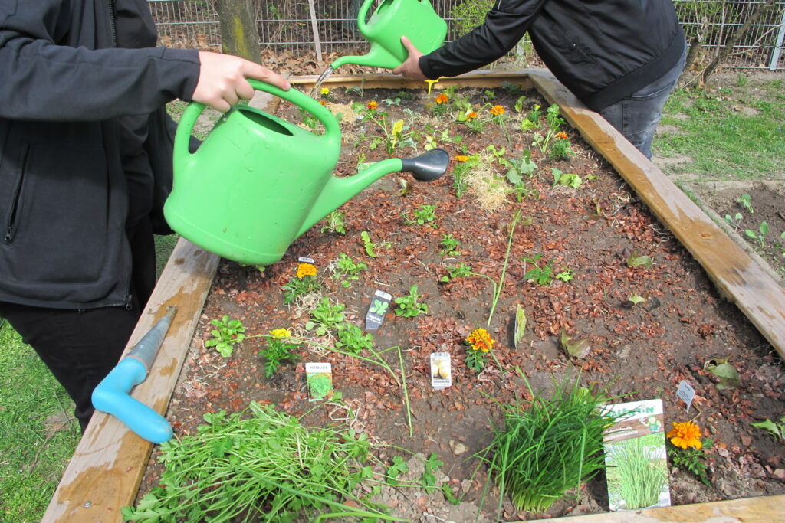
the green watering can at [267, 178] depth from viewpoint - 4 ft
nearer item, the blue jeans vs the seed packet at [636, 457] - the seed packet
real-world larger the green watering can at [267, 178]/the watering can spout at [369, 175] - the green watering can
